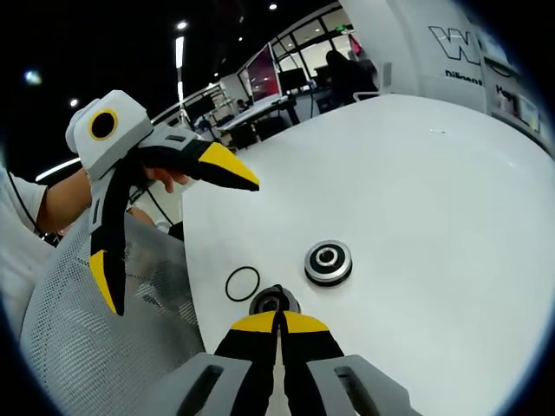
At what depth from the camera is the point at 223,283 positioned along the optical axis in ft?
0.64

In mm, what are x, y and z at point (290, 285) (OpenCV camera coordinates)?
(10, 62, 166)

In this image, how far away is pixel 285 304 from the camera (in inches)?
5.18

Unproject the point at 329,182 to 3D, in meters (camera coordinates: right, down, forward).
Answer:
(0.074, -0.057, 0.265)

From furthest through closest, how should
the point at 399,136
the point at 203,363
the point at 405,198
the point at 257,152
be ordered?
the point at 257,152 > the point at 399,136 > the point at 405,198 > the point at 203,363

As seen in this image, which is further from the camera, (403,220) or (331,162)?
(331,162)

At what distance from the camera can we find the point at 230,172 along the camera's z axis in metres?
0.11

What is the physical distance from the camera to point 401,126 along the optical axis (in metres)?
0.34

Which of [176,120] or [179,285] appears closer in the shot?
[179,285]

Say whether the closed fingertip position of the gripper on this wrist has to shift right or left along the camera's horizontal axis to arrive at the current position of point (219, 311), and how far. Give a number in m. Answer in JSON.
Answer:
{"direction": "left", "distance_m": 0.067}

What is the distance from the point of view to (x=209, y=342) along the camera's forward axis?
5.63 inches

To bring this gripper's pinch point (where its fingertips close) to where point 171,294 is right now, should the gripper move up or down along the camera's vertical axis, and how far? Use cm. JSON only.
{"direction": "down", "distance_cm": 4.0}

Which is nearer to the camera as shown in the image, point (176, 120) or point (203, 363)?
point (203, 363)

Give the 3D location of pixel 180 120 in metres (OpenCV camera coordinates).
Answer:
(-2.712, -2.746, 3.935)

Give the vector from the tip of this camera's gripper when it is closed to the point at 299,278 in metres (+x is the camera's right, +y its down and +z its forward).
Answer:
(0.015, -0.006, 0.043)

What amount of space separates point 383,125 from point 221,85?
512.6 centimetres

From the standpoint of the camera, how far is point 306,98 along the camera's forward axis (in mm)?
1676

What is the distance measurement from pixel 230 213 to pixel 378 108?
2.047 feet

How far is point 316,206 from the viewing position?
9.24 inches

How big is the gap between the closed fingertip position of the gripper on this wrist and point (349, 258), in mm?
65

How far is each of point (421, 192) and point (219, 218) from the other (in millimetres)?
307

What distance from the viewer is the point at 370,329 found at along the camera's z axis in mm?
109

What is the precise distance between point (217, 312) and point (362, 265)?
0.501ft

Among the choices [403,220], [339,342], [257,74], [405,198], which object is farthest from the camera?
[257,74]

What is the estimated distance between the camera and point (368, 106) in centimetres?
56.4

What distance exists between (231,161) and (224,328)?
0.500 feet

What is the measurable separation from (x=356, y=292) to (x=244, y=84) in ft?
17.83
